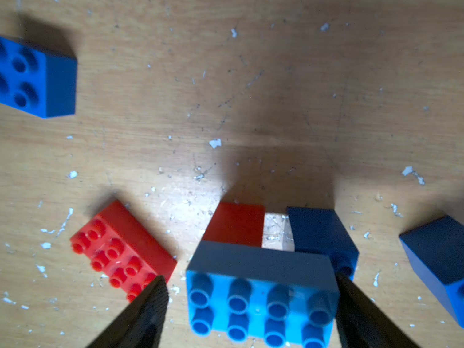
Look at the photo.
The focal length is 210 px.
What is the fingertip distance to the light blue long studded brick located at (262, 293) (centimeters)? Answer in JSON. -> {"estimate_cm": 2}
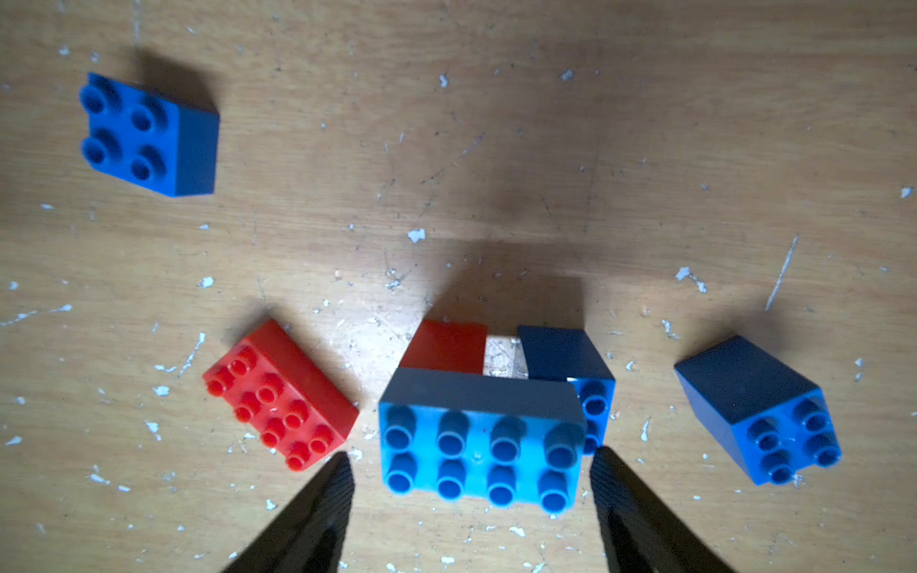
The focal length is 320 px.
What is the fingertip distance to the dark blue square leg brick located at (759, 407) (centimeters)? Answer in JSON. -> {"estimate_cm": 11}
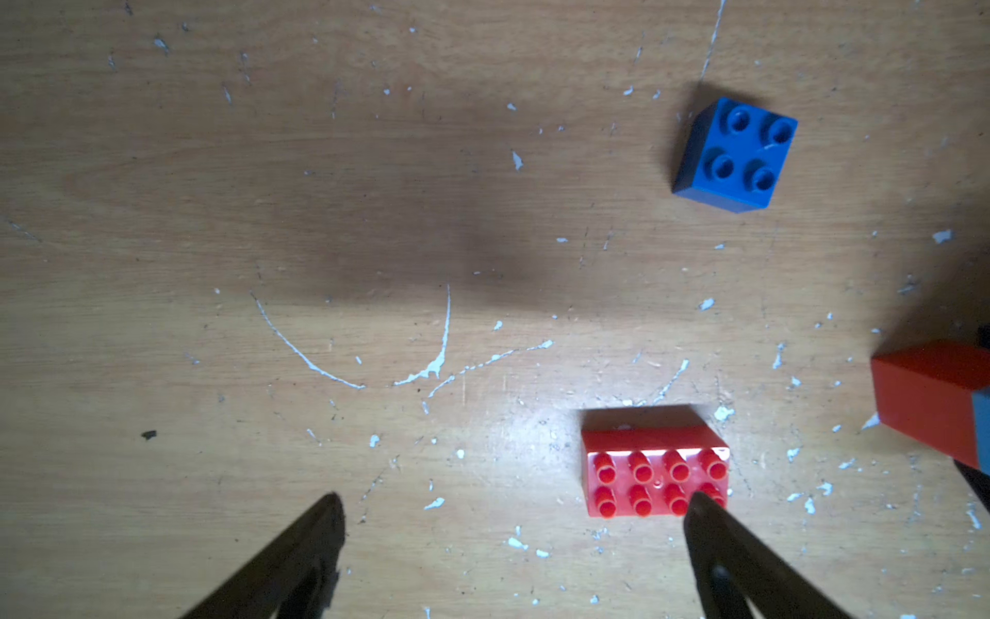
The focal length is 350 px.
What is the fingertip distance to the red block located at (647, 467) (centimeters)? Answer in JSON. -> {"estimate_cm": 9}
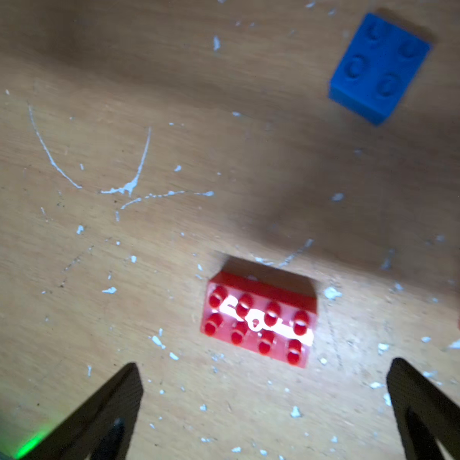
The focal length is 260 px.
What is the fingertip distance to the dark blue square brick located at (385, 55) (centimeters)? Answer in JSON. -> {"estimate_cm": 14}
